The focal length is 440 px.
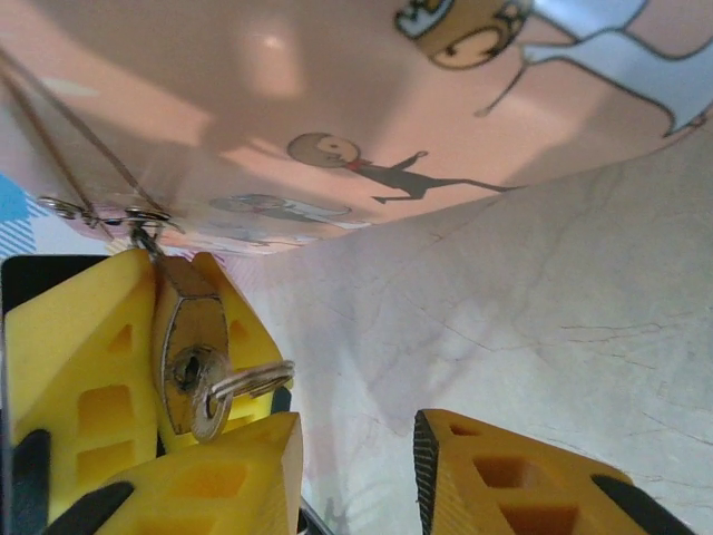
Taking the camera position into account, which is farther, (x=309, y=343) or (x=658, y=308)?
(x=309, y=343)

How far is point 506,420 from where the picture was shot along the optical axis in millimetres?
172

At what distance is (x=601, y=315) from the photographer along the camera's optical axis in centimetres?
12.7

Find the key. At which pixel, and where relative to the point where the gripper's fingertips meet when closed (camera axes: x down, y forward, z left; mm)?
[212, 404], offset (-8, -4, 30)

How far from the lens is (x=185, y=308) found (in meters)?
0.080

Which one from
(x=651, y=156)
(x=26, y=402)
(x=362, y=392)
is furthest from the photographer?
(x=362, y=392)

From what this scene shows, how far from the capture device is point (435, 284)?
197 mm

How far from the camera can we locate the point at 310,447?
1.446ft

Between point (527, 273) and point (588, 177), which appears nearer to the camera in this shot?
point (588, 177)

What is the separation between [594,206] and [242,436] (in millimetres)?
109

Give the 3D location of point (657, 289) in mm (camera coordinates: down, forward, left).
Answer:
(5, 111, -78)

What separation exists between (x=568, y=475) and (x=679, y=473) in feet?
0.262

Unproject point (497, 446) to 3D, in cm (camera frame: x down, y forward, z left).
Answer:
(3.0, 7.3, -2.4)

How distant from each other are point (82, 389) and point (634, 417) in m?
0.139

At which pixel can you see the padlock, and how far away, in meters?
[185,318], 0.080 meters

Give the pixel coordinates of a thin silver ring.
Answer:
(253, 381)

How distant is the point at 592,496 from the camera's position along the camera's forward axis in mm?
58

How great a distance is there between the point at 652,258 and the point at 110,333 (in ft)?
0.416

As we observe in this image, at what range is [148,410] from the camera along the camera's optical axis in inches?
3.59

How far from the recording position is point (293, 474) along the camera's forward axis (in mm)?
83
